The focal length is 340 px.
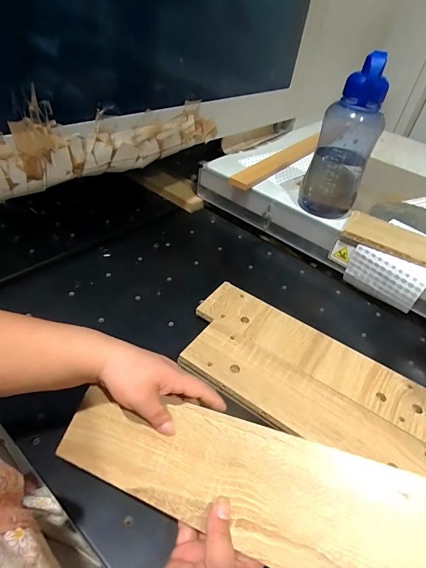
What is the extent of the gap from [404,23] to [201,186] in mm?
1080

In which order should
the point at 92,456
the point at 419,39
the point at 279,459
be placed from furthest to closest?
the point at 419,39 → the point at 92,456 → the point at 279,459

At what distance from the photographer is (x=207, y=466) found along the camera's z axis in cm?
33.2

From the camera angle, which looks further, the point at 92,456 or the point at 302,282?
the point at 302,282

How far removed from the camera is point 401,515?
273 mm

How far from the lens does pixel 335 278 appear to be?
689 mm

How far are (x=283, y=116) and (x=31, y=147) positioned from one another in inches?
27.39

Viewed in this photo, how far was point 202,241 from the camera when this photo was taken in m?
0.74

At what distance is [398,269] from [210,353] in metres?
0.35

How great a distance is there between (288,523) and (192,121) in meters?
0.65

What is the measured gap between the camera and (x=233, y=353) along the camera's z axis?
0.51 meters

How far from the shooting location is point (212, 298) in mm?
583

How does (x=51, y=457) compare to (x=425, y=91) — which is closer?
(x=51, y=457)

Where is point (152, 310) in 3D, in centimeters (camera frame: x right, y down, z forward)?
(-10.1, 4.5, 58.1)

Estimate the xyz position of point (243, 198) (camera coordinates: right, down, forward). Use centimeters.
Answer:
(6.6, -18.4, 74.0)

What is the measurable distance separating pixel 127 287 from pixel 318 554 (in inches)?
18.26

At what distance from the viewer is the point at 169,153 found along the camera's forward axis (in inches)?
26.62

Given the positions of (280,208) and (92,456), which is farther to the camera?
(280,208)

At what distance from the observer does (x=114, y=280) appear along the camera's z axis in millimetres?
625

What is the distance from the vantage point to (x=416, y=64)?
1430 millimetres

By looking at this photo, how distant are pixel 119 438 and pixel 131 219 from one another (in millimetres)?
529

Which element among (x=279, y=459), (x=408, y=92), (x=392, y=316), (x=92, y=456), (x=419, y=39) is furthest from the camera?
(x=408, y=92)

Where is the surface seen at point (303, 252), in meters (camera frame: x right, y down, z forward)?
(0.184, -0.064, 0.705)
